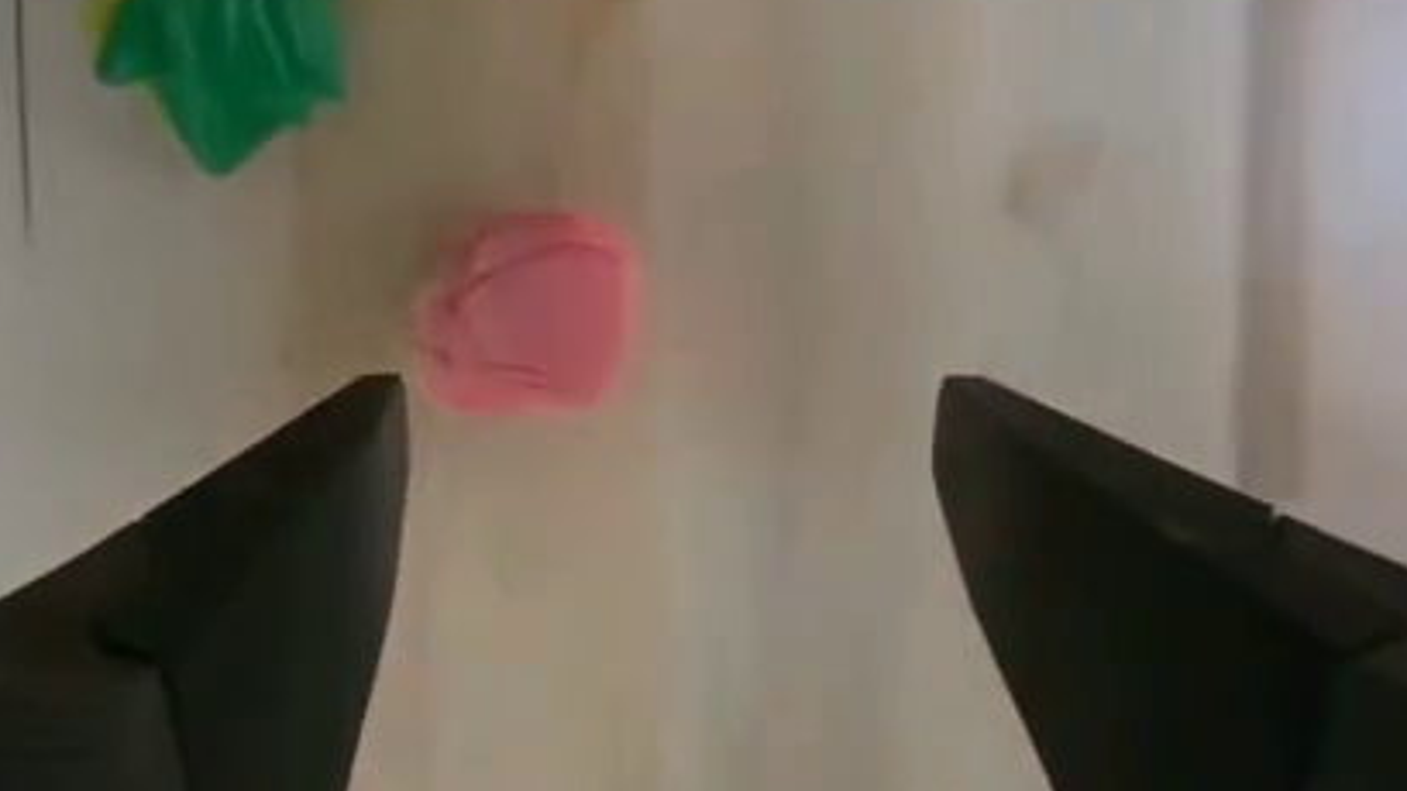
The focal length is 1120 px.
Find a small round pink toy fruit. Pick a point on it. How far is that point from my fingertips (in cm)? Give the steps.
Where the fingertips would meet: at (705, 427), depth ≈ 10.9 cm
Small round pink toy fruit: at (528, 307), depth ≈ 13.9 cm
Forward = object depth - fingertip depth = 13.9 - 10.9 = 3.0 cm
Right of the fingertips ≈ -1.9 cm
Down from the fingertips ≈ -1.0 cm
Distance = sqrt(forward^2 + right^2 + down^2) = sqrt(3.0^2 + (-1.9)^2 + (-1.0)^2) = 3.7 cm
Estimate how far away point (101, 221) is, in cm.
14.1
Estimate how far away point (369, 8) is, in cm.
14.3
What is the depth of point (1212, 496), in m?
0.079
